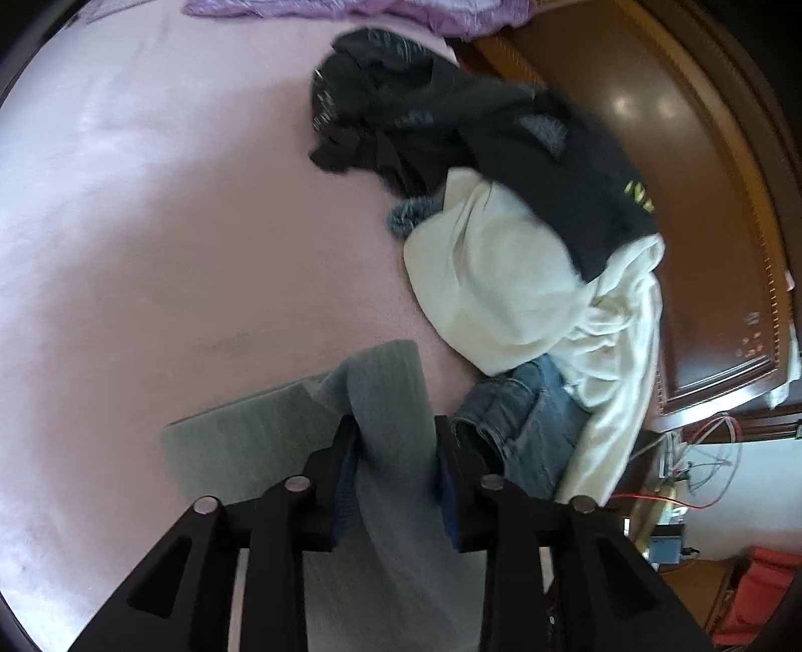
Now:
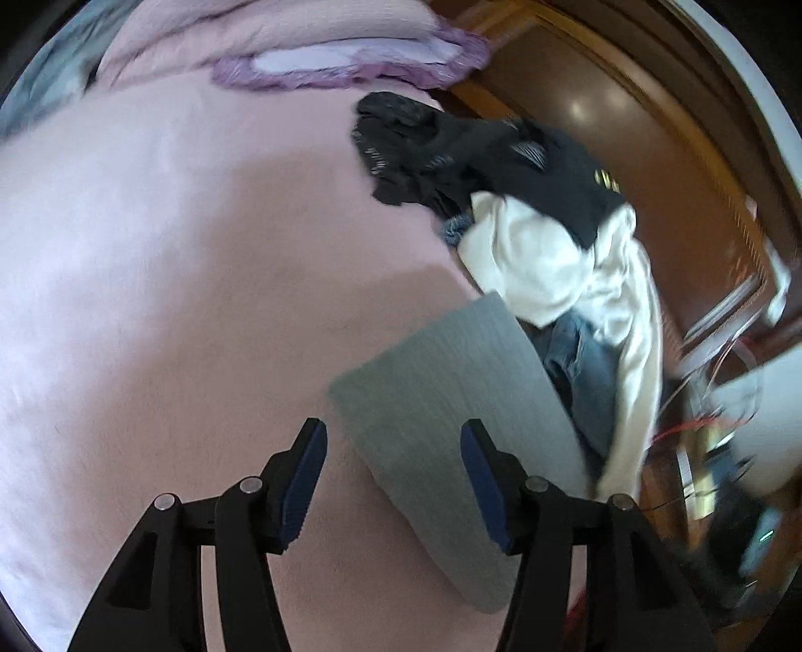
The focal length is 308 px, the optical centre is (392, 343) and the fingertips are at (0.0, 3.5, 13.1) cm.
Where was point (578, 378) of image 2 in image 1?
[521, 451]
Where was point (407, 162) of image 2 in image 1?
[370, 114]
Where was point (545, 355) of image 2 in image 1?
[480, 418]
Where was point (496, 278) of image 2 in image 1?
[449, 295]
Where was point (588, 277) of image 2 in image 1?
[579, 316]
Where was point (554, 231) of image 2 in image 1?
[548, 247]
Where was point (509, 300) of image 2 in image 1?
[455, 330]
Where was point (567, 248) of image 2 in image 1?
[559, 272]
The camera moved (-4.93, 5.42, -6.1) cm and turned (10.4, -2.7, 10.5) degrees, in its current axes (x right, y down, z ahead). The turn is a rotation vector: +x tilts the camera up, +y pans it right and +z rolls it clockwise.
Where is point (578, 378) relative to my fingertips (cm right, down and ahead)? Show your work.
In image 1: (521, 451)
Lens distortion: significant, but it mostly cancels in the depth
Corrected for the turn = (521, 451) rotated by (-10.4, 2.7, -10.5) degrees = (574, 491)
Parallax in y = 491 − 378 = 113 px
Pixels from centre = 491 − 343 = 148 px
Depth = (focal length × move down − pixels from centre × move ahead) / parallax = (308 × 5.42 − 148 × (-6.1)) / 113 = (1669.36 − (-902.8)) / 113 = 2572.16 / 113 = 22.8 cm
Right of the camera ≈ 15.9 cm
Down from the camera ≈ 3.0 cm
From the fingertips = (right, down, depth) − fingertips = (15.9, 3.0, 22.8) − (0.0, 3.5, 13.1) = (15.9, -0.5, 9.7) cm
Would the fingertips close on that exact spot? no
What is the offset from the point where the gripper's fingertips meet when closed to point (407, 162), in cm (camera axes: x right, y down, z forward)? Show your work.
In image 1: (370, 114)
Lens distortion: too large to triangulate
Estimated depth ≈ 27.0 cm
Right of the camera ≈ 1.4 cm
Down from the camera ≈ -18.1 cm
From the fingertips = (right, down, depth) − fingertips = (1.4, -18.1, 27.0) − (0.0, 3.5, 13.1) = (1.4, -21.6, 13.9) cm
Would the fingertips close on that exact spot? no
